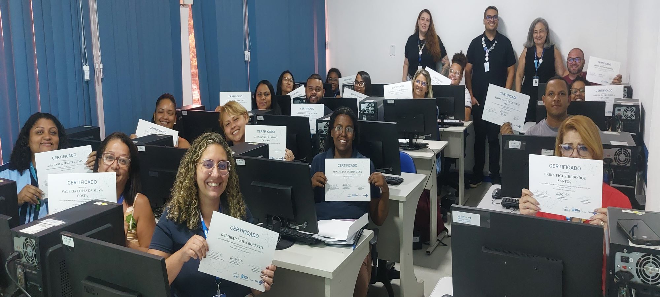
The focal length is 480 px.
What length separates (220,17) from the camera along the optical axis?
5602mm

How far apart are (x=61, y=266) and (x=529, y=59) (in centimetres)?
587

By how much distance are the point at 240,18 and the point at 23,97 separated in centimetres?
285

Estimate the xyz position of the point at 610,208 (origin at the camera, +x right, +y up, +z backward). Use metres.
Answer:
(0.85, -0.18, -1.45)

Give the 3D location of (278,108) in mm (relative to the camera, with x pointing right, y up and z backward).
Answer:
(-584, 450, -5461)

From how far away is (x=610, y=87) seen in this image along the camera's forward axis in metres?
4.31

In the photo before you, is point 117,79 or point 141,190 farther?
point 117,79

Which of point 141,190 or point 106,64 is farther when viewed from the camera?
point 106,64

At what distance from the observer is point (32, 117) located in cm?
305

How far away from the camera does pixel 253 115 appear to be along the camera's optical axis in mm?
4258

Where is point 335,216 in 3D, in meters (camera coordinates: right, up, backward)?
(0.03, -0.39, -2.79)

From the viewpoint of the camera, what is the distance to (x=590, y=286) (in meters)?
1.29

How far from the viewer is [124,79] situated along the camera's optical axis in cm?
452

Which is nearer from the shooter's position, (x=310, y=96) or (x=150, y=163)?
(x=150, y=163)

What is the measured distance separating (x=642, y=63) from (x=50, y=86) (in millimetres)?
4737

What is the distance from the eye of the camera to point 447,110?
16.4ft

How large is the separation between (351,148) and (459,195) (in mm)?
2323

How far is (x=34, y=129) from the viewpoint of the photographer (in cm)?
300

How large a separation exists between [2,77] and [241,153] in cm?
238

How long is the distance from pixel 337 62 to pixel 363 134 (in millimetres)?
4747

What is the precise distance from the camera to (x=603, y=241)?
1.25 m

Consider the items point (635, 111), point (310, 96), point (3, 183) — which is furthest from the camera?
point (310, 96)

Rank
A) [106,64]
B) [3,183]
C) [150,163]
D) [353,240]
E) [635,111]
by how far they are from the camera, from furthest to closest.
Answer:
[106,64] > [635,111] > [150,163] > [353,240] > [3,183]
